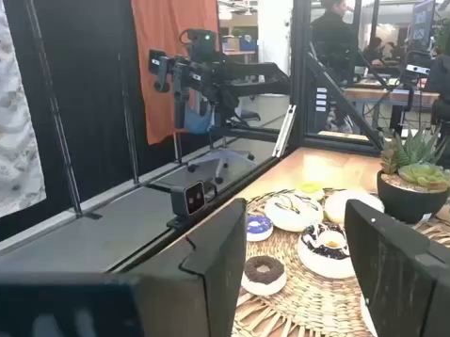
Q: Please estimate how far the dark grey-brown mini donut at x=265, y=278 lies ahead of the gripper tips along its pointing axis. Round it.
A: 16 centimetres.
Q: Please estimate how far the blue-iced mini donut at x=259, y=227 lies ahead of the gripper tips along its pointing axis. Round it.
A: 26 centimetres.
Q: Report the horizontal and vertical correction that brings the gripper in line with the blue-iced mini donut at x=259, y=227. Round it.
A: Left: 2 centimetres, down: 16 centimetres.
